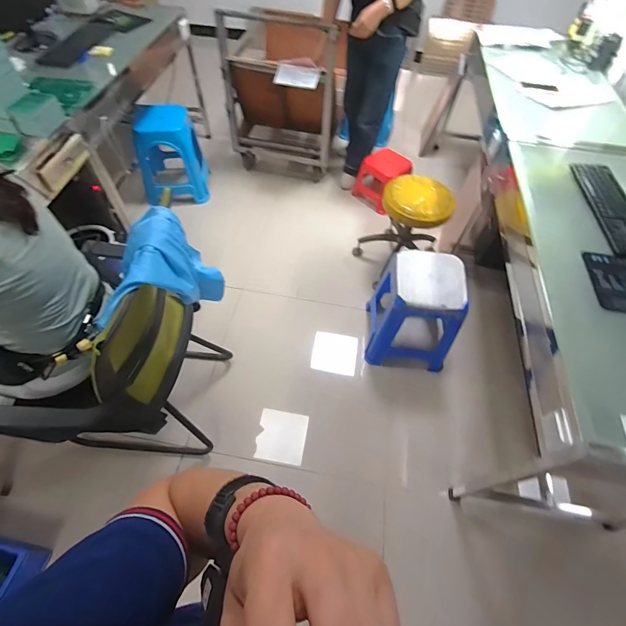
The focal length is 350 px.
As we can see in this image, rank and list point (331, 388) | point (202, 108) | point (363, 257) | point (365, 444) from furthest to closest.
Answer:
point (202, 108) → point (363, 257) → point (331, 388) → point (365, 444)

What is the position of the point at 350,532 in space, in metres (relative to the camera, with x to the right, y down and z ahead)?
(0.145, 0.843, 1.328)

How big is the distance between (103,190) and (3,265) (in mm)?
931

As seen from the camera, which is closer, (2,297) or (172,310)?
(2,297)

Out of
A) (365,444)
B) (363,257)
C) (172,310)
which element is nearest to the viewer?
(172,310)

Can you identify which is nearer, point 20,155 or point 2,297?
point 2,297

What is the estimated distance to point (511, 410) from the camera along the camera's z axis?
149.1cm

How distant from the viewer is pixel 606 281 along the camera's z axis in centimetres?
93.5

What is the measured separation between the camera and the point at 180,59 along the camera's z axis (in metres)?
2.043

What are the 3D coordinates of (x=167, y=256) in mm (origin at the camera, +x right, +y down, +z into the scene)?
(-313, -122, 743)

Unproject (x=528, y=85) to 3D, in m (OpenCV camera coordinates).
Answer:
(0.987, -1.046, 1.588)

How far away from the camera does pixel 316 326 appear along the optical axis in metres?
1.772

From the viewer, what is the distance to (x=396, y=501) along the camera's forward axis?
1.350 meters

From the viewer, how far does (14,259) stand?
748 mm

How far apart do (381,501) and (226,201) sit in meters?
1.782

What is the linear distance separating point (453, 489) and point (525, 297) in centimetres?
77.3

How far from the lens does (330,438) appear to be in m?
1.626

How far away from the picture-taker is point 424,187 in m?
1.538

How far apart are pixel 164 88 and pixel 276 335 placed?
1661 millimetres

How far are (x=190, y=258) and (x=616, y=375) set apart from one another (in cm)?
141.7

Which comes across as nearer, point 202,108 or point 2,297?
point 2,297

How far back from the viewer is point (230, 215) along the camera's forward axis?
205.8cm

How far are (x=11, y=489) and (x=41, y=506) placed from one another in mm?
114
